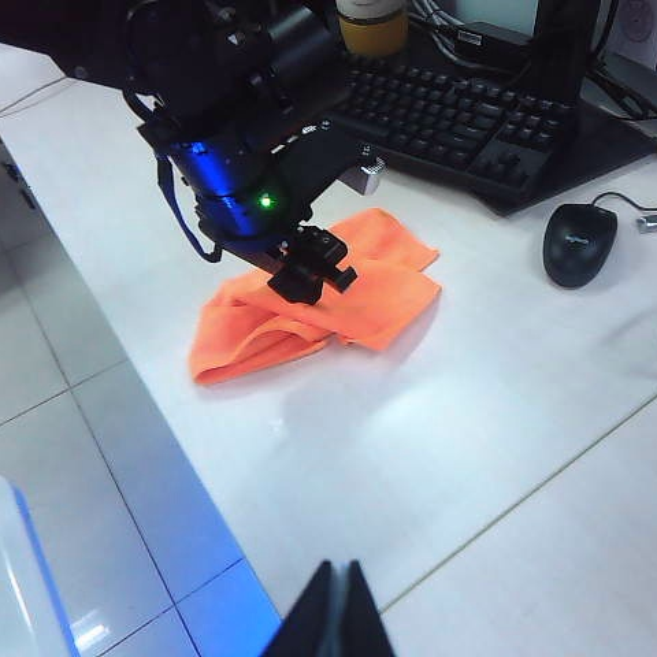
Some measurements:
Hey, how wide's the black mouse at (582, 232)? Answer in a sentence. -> The black mouse at (582, 232) measures 5.7cm across.
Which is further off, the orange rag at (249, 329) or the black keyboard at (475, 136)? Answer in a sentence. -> Of the two, the orange rag at (249, 329) and the black keyboard at (475, 136), the farther is the black keyboard.
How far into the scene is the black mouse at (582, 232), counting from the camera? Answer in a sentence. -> The distance between the lens and the black mouse at (582, 232) is 56.7cm.
